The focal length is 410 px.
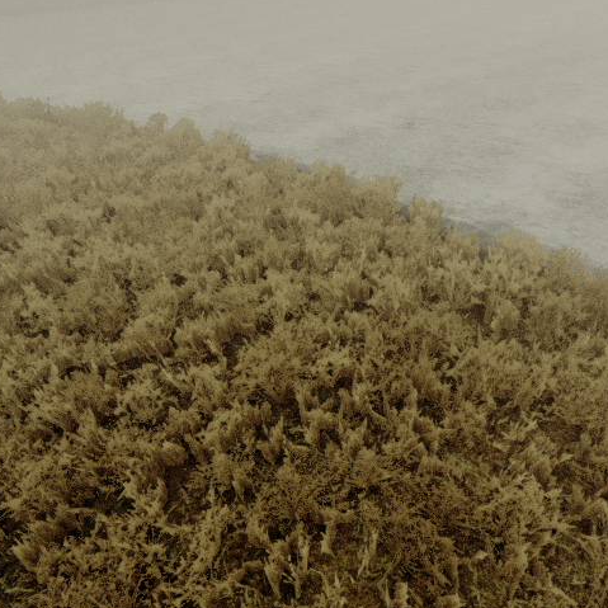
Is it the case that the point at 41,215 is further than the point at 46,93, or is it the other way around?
the point at 46,93

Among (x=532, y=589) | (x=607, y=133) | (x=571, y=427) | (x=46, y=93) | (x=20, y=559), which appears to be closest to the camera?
(x=532, y=589)

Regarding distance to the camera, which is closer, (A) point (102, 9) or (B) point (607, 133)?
(B) point (607, 133)

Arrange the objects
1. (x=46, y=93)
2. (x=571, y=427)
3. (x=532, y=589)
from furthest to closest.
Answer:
(x=46, y=93) > (x=571, y=427) > (x=532, y=589)

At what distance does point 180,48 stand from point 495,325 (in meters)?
24.4

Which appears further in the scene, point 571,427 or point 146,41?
point 146,41

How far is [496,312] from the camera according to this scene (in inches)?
173

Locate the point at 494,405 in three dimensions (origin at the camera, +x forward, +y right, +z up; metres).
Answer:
(3.53, 1.69, -0.90)

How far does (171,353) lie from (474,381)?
128 inches

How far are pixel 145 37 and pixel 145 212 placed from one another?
26.4m

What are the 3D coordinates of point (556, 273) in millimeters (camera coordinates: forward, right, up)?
(4737, 3074, 373)

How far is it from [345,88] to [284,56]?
22.4 ft

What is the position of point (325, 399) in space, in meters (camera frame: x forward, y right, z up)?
(4.07, 0.23, -0.94)

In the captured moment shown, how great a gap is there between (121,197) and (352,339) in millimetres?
4673

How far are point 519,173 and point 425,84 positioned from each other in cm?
650

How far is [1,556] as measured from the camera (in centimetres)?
336

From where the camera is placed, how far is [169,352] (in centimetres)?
476

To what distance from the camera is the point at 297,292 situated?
5.03 meters

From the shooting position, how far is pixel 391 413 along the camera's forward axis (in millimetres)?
3874

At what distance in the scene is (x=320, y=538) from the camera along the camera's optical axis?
10.4 feet

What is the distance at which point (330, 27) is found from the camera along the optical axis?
23.4m

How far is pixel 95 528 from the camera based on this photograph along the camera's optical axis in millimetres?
3387
